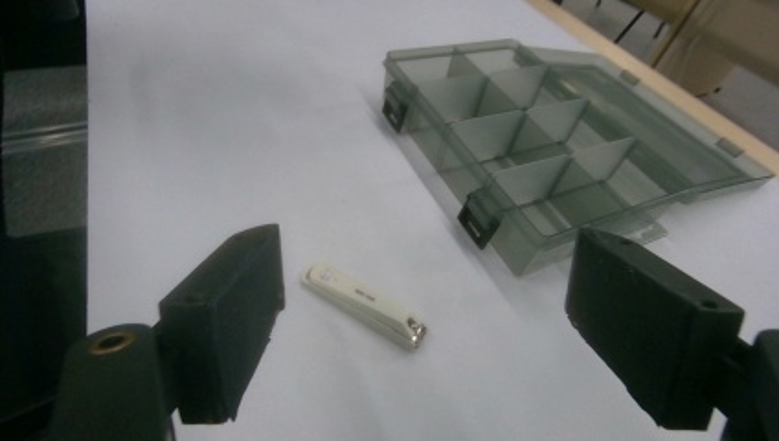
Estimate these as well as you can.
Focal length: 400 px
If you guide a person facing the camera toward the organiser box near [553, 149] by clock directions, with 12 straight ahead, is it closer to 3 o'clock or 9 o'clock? 9 o'clock
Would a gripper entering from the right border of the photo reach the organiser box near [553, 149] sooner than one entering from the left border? yes
